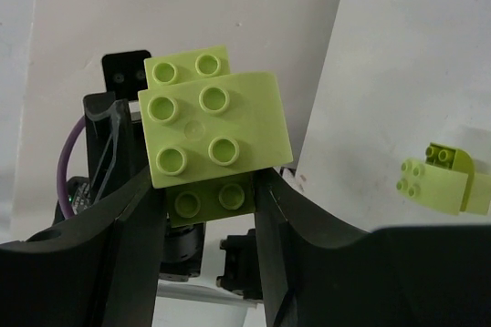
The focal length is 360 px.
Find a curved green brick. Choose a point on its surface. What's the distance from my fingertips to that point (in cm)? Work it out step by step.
Where the fingertips would meet: pixel (211, 164), depth: about 14.9 cm
Curved green brick: pixel (434, 187), depth: about 26.2 cm
Forward = object depth - fingertip depth = 26.2 - 14.9 = 11.3 cm
Right of the fingertips: about 15.9 cm
Down from the fingertips: about 3.2 cm
Straight-line distance = sqrt(forward^2 + right^2 + down^2) = sqrt(11.3^2 + 15.9^2 + 3.2^2) = 19.8 cm
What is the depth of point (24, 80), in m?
0.674
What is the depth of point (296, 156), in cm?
77.4
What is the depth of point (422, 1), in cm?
40.2
